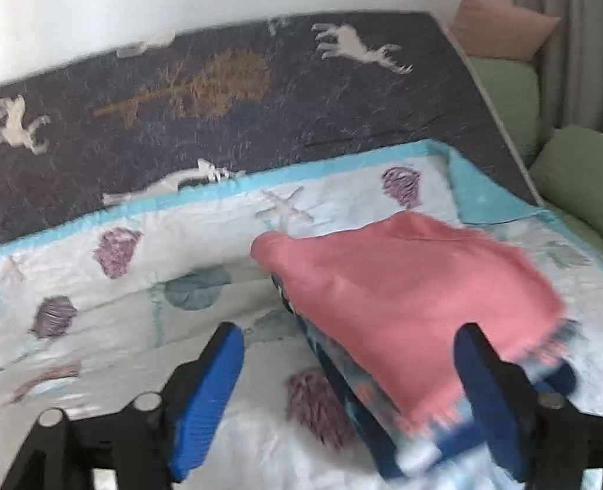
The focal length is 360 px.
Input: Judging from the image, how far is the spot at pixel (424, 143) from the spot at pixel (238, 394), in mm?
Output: Approximately 646 millimeters.
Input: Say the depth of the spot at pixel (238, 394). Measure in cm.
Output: Estimated at 33.5 centimeters.
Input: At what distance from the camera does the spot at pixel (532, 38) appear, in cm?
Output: Around 87.4 centimeters.
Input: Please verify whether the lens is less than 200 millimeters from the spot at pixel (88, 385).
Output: no
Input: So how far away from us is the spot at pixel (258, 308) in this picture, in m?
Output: 0.526 meters from the camera.
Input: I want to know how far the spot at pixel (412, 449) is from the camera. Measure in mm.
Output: 216 millimeters from the camera.
